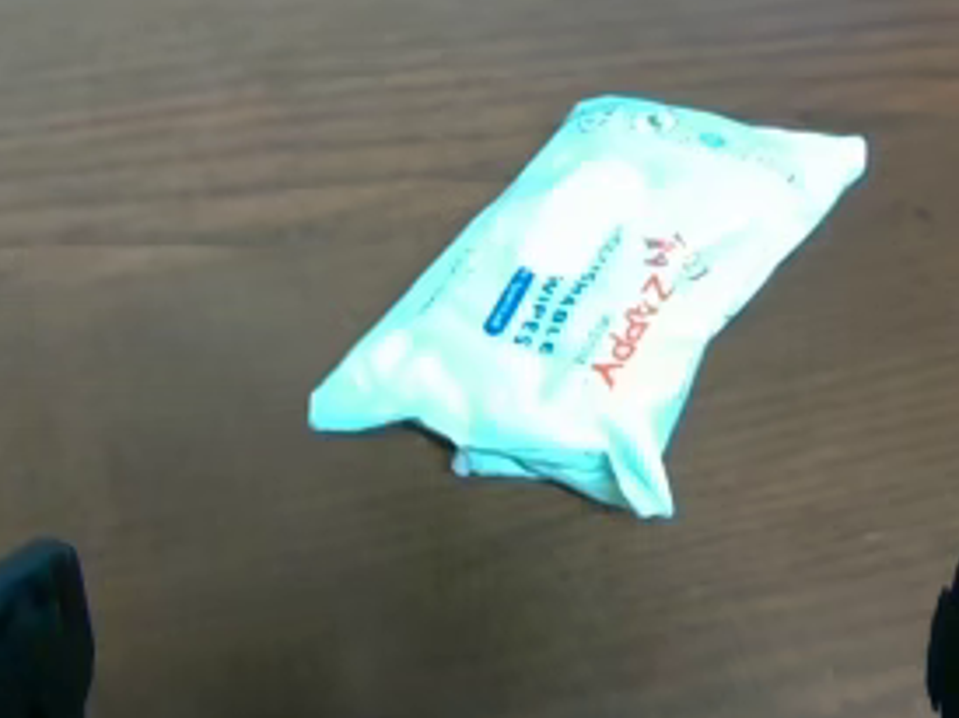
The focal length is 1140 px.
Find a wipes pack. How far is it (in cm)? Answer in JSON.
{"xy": [533, 355], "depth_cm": 24.4}
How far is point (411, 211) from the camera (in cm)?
30.9
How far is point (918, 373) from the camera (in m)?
0.270
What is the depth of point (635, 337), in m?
0.242
